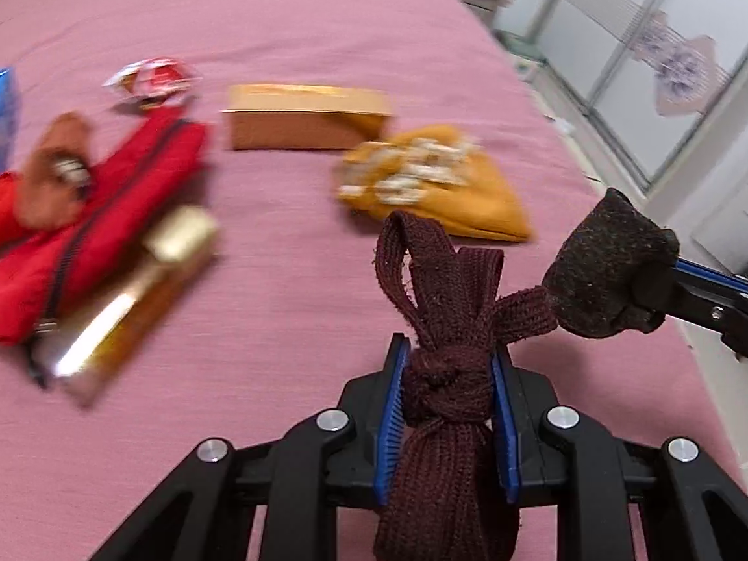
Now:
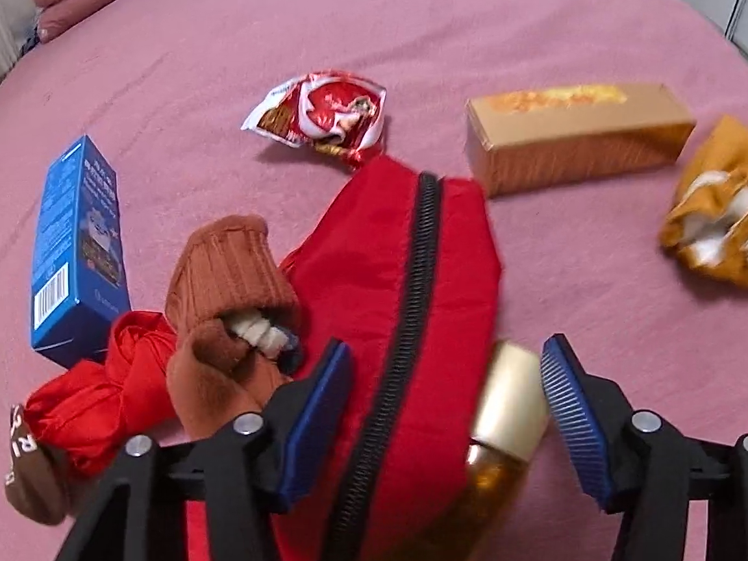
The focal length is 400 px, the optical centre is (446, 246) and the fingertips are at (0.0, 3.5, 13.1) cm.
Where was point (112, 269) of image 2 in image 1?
[6, 156]
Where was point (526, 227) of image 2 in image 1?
[248, 166]
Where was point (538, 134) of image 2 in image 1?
[266, 109]
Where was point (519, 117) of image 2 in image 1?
[259, 98]
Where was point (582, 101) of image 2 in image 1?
[310, 94]
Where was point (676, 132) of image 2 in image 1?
[376, 121]
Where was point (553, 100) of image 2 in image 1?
[290, 91]
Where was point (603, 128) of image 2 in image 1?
[315, 110]
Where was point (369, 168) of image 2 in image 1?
[160, 114]
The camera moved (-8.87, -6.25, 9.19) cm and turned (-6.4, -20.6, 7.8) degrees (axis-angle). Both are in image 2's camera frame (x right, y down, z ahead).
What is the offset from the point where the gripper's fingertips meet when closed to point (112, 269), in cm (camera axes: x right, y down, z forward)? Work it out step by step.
Match in image 1: (6, 156)
Lens distortion: too large to triangulate
Estimated depth ≈ 16.5 cm
Right of the camera ≈ -18.7 cm
Down from the camera ≈ 1.3 cm
Offset = (right, down, depth) - fingertips = (-18.7, 1.3, 16.5) - (0.0, 3.5, 13.1) = (-18.7, -2.2, 3.4) cm
Between the fingers? no
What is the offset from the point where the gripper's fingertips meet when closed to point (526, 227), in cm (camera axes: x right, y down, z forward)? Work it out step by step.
Match in image 1: (248, 166)
Lens distortion: too large to triangulate
Estimated depth ≈ 18.6 cm
Right of the camera = (x - centre x) * depth / focal length = (526 - 446) * 18.6 / 400 = 3.7 cm
Down from the camera = (y - centre y) * depth / focal length = (227 - 246) * 18.6 / 400 = -0.9 cm
Offset = (right, down, depth) - fingertips = (3.7, -0.9, 18.6) - (0.0, 3.5, 13.1) = (3.7, -4.4, 5.5) cm
Between the fingers? no
